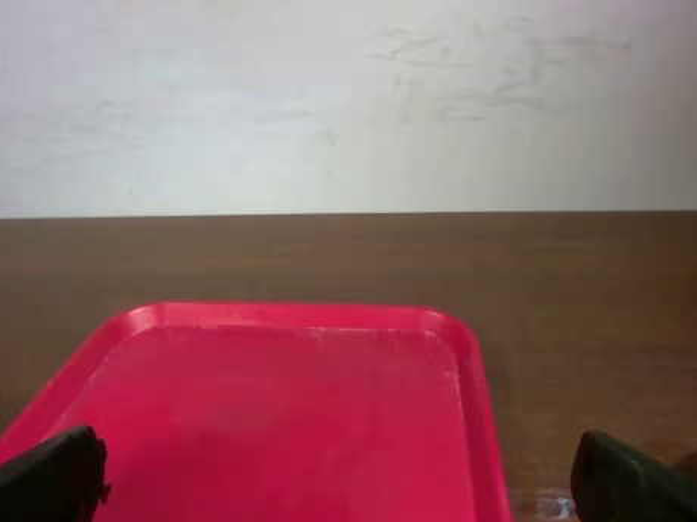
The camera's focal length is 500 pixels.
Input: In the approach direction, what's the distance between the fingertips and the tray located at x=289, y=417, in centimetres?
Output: 18.6 centimetres
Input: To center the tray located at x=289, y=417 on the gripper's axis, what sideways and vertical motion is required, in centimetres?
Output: 3.1 centimetres to the left / 15.3 centimetres down
